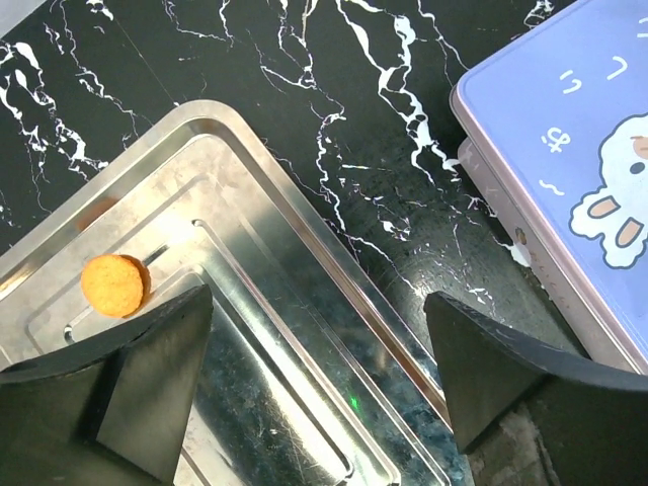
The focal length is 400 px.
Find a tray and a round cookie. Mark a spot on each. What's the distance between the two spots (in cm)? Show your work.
Tray: at (314, 377), depth ≈ 26.0 cm
Round cookie: at (111, 278), depth ≈ 26.6 cm
Offset across the image ≈ 15.2 cm
Depth offset = 26.6 - 26.0 = 0.6 cm
Distance = √(offset across the image² + depth offset²) = √(15.2² + 0.6²) = 15.2 cm
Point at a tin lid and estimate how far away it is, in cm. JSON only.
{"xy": [557, 101], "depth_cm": 19.9}
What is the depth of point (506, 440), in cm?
8.7
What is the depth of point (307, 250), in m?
0.262
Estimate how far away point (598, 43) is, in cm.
19.9
